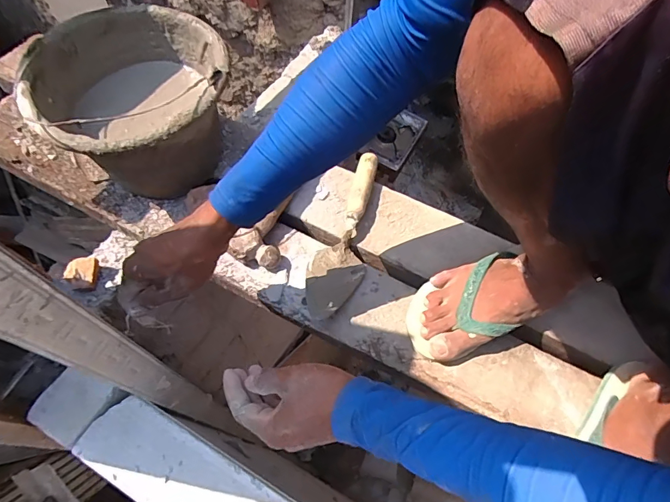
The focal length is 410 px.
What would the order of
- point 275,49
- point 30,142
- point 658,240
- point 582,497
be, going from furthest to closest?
point 275,49 > point 30,142 > point 658,240 > point 582,497

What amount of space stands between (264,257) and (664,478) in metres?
0.448

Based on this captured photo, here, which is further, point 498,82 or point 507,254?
point 507,254

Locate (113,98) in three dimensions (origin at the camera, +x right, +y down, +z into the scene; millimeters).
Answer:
(-313, -215, 580)

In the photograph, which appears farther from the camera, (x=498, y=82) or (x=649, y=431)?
(x=649, y=431)

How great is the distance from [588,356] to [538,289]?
14.4 centimetres

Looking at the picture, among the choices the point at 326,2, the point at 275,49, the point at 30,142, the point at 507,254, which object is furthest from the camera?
the point at 275,49

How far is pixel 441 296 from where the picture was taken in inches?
21.55

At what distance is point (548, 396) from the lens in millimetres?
532

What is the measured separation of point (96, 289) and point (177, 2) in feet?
3.008

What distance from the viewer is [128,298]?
1.420ft

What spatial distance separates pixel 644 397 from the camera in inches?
17.94

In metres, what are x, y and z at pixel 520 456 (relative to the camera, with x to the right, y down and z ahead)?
(0.124, 0.137, 0.273)

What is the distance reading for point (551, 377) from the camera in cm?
54.2

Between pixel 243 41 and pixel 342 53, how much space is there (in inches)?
36.07

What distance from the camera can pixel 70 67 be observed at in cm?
54.1

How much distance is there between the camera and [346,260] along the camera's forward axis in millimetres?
587

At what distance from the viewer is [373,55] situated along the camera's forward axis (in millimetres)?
339

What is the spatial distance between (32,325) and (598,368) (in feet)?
2.019

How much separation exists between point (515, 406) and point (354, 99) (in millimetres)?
428

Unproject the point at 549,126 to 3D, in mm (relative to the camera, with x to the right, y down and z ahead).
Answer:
(115, -67, 215)

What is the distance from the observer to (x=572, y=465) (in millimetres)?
258

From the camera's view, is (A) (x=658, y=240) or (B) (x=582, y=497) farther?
(A) (x=658, y=240)
